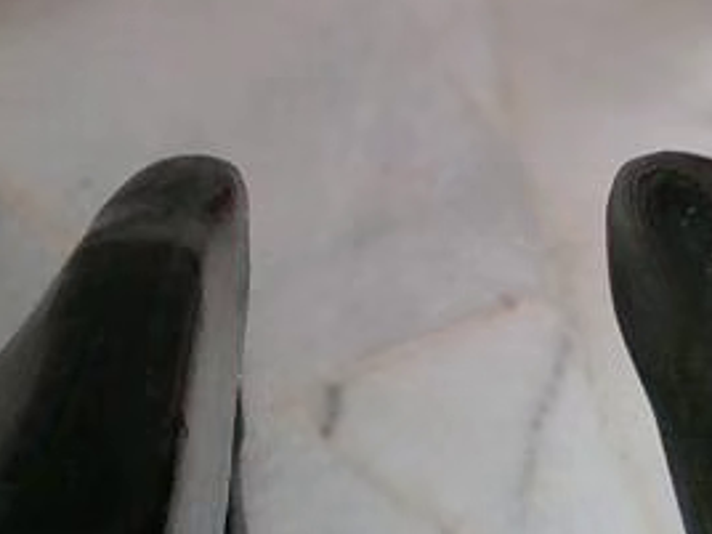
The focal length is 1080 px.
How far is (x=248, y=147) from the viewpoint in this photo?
0.699 metres

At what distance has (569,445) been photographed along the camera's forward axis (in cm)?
71.3

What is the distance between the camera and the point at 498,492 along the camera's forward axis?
0.709m

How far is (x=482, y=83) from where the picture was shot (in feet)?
2.336

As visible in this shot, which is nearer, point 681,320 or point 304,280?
point 681,320

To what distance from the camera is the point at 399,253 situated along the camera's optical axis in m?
0.707

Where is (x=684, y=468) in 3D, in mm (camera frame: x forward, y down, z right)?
(92, 16, 26)

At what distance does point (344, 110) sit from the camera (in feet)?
2.311

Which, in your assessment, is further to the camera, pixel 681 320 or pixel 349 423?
pixel 349 423

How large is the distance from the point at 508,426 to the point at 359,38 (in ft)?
0.873

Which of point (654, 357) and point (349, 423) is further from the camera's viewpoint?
point (349, 423)

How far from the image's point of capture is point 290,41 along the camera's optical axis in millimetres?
701

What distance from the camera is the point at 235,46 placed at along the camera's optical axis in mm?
698

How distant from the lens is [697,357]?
0.282 ft

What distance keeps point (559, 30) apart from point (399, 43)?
0.107 m

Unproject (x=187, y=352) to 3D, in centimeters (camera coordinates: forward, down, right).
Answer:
(6.7, 0.5, -1.1)

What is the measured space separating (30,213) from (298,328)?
0.618ft

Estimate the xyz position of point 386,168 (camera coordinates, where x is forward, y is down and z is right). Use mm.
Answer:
(707, -65, 19)

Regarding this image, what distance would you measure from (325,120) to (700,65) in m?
0.255

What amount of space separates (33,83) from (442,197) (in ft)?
0.914

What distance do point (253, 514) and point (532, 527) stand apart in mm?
174
